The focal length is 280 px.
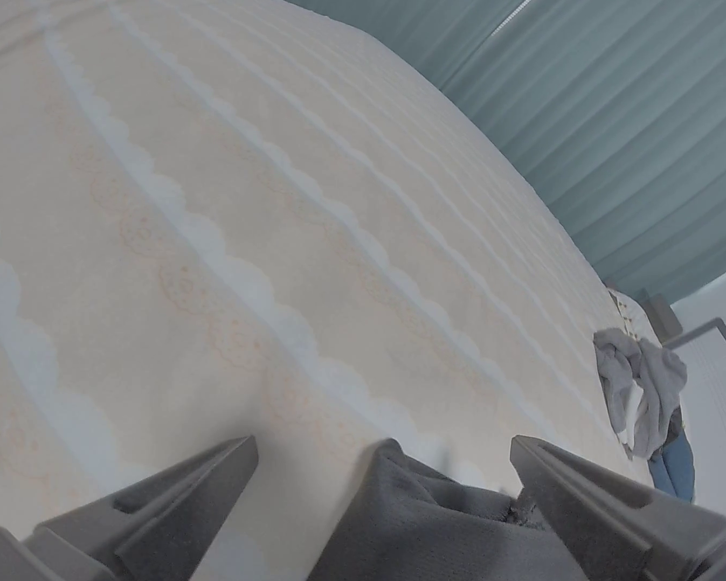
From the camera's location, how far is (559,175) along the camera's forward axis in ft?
3.705

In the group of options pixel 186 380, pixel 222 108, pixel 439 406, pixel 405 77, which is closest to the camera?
pixel 186 380

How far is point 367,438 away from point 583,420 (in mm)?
266

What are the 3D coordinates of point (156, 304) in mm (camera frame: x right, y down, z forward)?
(-74, 4, 87)

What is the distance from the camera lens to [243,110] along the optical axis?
170mm

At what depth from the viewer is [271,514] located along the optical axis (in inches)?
2.81

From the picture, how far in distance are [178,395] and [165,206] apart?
81mm

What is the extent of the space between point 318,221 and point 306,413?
0.101m

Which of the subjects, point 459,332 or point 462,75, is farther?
point 462,75

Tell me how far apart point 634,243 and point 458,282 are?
1595mm

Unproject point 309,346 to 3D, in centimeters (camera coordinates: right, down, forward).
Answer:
(-2.2, 2.3, 11.2)

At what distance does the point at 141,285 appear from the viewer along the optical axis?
0.087 m

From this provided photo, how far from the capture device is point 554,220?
0.862 meters

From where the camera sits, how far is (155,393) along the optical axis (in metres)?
0.073

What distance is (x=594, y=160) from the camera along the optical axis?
1.004 metres

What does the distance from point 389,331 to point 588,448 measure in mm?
260

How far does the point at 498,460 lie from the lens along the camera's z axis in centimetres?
13.3

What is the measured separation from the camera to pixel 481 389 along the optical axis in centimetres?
15.6

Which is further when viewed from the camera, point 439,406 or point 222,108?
point 222,108

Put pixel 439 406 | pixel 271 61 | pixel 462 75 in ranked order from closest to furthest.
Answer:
pixel 439 406 < pixel 271 61 < pixel 462 75

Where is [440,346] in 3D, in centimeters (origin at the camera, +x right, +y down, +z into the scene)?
(4.4, 3.2, 15.5)

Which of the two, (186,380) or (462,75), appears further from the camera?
(462,75)

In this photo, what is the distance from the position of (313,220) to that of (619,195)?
1.584 metres
